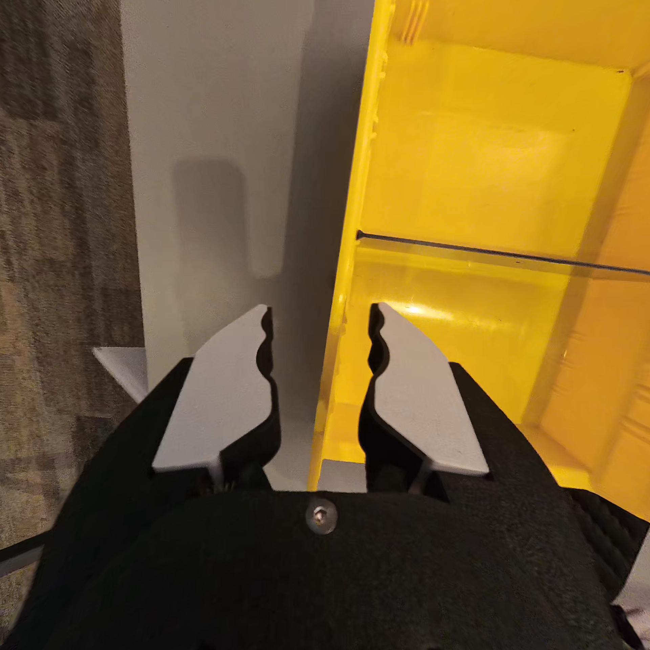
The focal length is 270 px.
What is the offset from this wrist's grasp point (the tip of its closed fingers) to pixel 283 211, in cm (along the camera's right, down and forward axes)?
(-2.9, -7.5, 5.7)

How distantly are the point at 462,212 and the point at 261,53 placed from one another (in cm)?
17.3

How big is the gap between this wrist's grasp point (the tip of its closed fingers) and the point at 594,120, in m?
0.230

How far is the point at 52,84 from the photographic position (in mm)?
819

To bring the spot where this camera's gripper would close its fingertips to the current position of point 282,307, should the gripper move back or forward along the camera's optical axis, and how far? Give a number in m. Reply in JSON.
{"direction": "forward", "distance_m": 0.074}

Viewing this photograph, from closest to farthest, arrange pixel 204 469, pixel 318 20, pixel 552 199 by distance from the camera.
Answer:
1. pixel 204 469
2. pixel 318 20
3. pixel 552 199

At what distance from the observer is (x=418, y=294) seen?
214 mm

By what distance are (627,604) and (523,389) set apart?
285 mm

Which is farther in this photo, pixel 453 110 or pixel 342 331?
pixel 453 110

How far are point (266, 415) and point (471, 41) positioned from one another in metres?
0.252

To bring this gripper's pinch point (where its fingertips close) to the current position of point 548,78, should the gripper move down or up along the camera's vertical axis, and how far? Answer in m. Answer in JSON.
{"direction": "up", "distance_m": 0.155}

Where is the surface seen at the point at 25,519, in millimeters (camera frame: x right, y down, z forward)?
(-1289, 840, 1176)

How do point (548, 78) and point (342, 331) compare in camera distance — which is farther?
point (548, 78)

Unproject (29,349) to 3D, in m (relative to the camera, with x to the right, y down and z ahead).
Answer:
(-1.083, 0.090, 1.001)

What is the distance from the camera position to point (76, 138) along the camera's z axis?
2.788 feet

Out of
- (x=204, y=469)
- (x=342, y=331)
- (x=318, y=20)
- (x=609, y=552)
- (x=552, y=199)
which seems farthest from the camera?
(x=609, y=552)

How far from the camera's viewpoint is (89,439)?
1080 mm

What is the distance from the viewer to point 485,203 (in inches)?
7.83

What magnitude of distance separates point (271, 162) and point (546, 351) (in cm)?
26.0

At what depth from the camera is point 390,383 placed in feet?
0.271

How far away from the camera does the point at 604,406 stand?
0.193 m

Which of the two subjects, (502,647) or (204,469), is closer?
(502,647)

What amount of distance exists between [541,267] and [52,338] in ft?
4.586

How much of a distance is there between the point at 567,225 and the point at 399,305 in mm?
134

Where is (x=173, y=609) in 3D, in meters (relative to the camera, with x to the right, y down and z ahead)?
(-0.022, 0.041, 0.039)

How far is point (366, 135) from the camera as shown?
0.103 metres

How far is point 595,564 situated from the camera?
0.815ft
